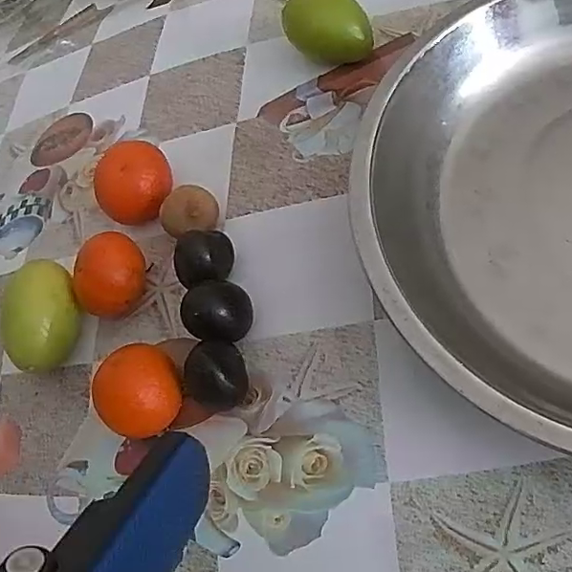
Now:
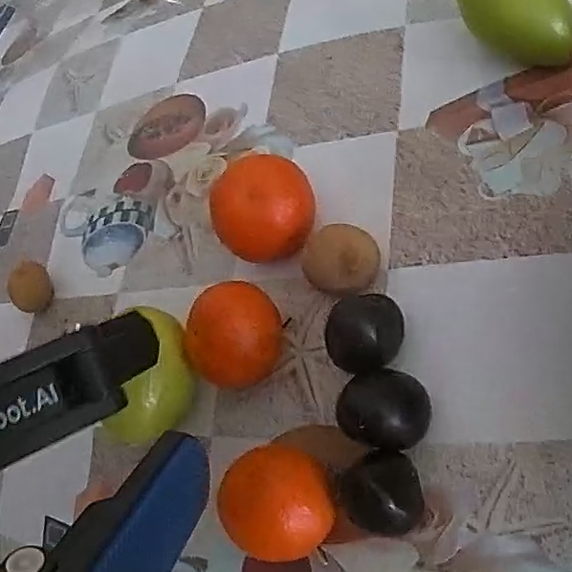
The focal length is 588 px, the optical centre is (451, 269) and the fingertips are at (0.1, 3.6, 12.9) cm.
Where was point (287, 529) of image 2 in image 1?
[142, 401]
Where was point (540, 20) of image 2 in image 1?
[341, 27]
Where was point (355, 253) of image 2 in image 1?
[197, 204]
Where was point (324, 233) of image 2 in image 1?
[176, 192]
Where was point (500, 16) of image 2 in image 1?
[310, 27]
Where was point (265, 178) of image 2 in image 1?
[133, 156]
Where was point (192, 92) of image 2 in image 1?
[82, 111]
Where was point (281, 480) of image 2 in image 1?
[138, 363]
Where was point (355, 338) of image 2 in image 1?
[195, 260]
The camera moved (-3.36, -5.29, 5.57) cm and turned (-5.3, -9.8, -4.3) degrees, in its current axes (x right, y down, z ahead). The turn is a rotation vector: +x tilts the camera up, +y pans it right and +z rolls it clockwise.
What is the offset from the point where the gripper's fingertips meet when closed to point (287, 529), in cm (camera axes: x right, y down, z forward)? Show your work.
Same point in image 1: (142, 401)
Lens distortion: large, but it mostly cancels out here
Corrected for the turn = (142, 401) rotated by (5.3, 9.8, 4.3) degrees = (258, 320)
Parallax in y = 320 − 529 = -209 px
Pixels from centre = 320 − 269 = 51 px
Depth = (focal length × move down − pixels from centre × move ahead) / parallax = (588 × (-5.29) − 51 × 5.57) / (-209) = (-3110.52 − 284.07) / (-209) = -3394.59 / (-209) = 16.2 cm
Right of the camera ≈ -5.0 cm
Down from the camera ≈ 7.9 cm
From the fingertips = (right, down, depth) − fingertips = (-5.0, 7.9, 16.2) − (0.1, 3.6, 12.9) = (-5.1, 4.3, 3.3) cm
Between the fingers? no
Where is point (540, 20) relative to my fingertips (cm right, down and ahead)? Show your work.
Same point in image 1: (341, 27)
Lens distortion: too large to triangulate
Depth by eye ≈ 20.8 cm
Right of the camera ≈ 3.4 cm
Down from the camera ≈ -9.5 cm
From the fingertips = (right, down, depth) − fingertips = (3.4, -9.5, 20.8) − (0.1, 3.6, 12.9) = (3.3, -13.1, 7.9) cm
Between the fingers? no
